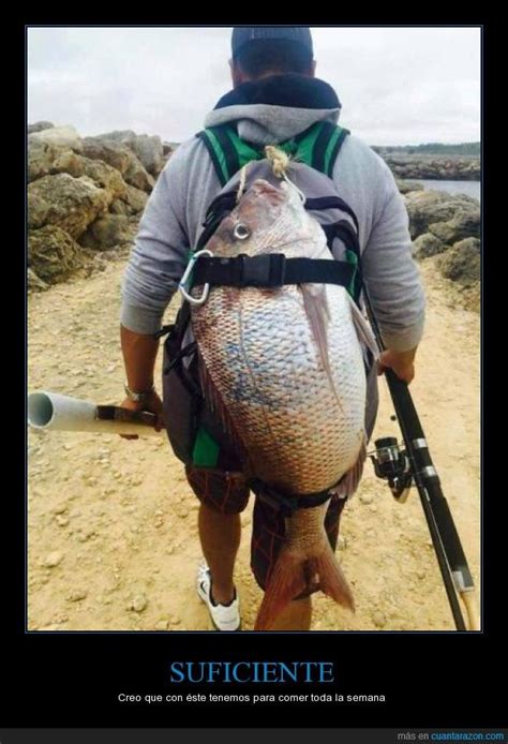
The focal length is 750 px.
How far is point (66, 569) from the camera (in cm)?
235.2
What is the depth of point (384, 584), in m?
2.31
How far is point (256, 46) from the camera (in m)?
1.42
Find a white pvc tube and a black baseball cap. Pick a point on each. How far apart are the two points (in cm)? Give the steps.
White pvc tube: at (76, 416), depth ≈ 160.0 cm
Black baseball cap: at (270, 33), depth ≈ 141.9 cm
Offset across the image ≈ 84.6 cm
Depth offset = 160.0 - 141.9 = 18.1 cm
Distance = √(offset across the image² + depth offset²) = √(84.6² + 18.1²) = 86.5 cm
